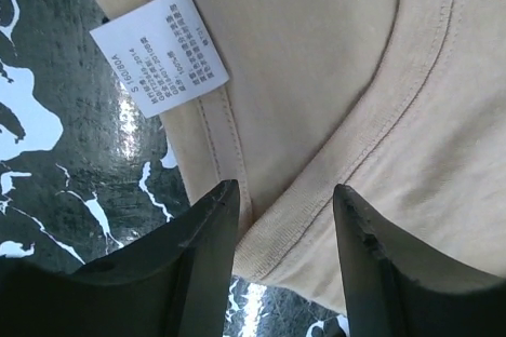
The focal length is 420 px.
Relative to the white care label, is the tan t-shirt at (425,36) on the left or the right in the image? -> Right
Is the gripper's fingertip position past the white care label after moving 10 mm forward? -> No
